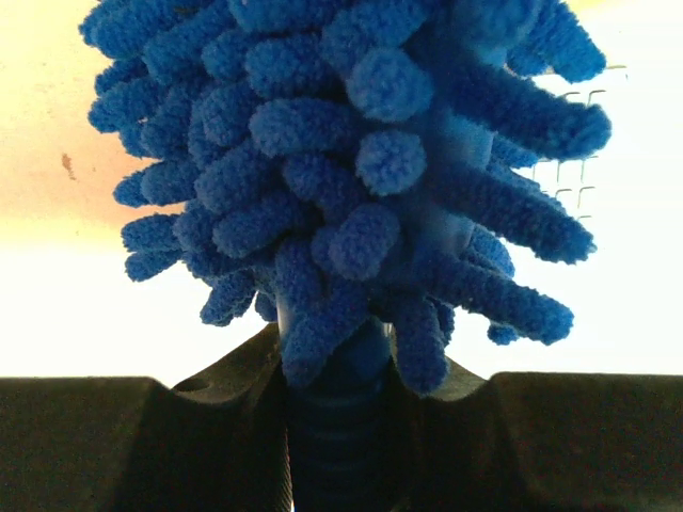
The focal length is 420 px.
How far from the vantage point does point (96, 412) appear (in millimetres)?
34

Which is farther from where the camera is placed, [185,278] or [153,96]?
[185,278]

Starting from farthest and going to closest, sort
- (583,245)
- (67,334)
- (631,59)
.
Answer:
1. (67,334)
2. (631,59)
3. (583,245)

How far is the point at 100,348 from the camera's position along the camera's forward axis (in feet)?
0.676

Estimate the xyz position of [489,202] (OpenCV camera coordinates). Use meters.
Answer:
(0.023, -0.008, 0.065)

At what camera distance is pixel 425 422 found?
0.201ft

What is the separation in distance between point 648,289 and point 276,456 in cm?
21.7

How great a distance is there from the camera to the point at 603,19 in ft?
0.570

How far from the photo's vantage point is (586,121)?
0.056m

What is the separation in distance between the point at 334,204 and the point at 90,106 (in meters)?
0.155

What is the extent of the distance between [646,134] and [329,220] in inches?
7.58

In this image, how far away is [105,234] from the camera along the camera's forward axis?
0.188 meters

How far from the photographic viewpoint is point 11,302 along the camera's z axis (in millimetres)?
195

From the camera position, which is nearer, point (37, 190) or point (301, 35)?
point (301, 35)

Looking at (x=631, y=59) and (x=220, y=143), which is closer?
(x=220, y=143)

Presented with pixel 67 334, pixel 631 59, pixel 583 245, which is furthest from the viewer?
pixel 67 334

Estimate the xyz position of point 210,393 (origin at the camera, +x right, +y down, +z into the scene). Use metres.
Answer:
(-0.022, 0.023, 0.071)

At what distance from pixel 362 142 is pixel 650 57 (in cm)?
18.8

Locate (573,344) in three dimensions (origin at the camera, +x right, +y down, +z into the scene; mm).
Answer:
(124, 47, 223)

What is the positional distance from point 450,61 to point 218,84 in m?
0.039

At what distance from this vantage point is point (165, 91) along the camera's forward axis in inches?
3.08

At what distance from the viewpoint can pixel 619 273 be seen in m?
0.212

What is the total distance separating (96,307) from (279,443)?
15.4 cm
